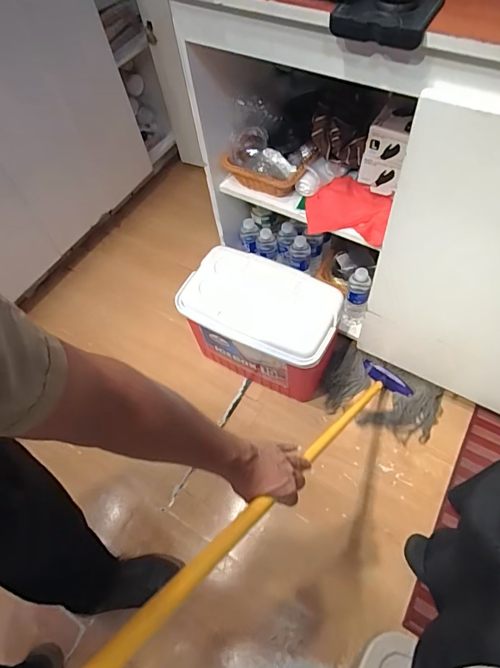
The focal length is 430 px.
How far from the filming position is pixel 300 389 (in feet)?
4.18

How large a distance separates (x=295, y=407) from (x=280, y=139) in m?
0.72

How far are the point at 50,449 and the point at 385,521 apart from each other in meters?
0.90

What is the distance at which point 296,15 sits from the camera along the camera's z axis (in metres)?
0.60

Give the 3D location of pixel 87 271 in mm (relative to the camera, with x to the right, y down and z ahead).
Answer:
(-600, -233, 1600)

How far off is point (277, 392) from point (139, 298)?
603 mm

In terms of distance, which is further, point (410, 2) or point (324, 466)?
point (324, 466)

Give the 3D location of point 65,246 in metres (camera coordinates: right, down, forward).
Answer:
(-0.667, -0.319, 1.572)

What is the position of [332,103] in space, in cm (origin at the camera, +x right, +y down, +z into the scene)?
(18.5, -51.6, 94.0)

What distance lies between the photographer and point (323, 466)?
1.15 meters

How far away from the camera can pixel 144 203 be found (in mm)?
1735

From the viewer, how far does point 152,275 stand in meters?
1.52

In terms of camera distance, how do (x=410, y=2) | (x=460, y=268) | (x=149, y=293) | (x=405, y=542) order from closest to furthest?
1. (x=410, y=2)
2. (x=460, y=268)
3. (x=405, y=542)
4. (x=149, y=293)

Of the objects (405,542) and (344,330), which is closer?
(405,542)

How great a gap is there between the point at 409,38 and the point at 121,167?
1238mm

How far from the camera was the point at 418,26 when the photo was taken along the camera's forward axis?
52.1 cm

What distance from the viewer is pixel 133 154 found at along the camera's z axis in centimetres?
154.8

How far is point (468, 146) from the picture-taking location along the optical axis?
0.62 m

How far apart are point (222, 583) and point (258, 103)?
1.13 m

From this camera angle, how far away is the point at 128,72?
1.61m

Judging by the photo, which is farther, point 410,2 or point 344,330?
point 344,330

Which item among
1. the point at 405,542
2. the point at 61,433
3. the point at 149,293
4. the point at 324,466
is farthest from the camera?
the point at 149,293

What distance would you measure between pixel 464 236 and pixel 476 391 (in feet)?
1.56
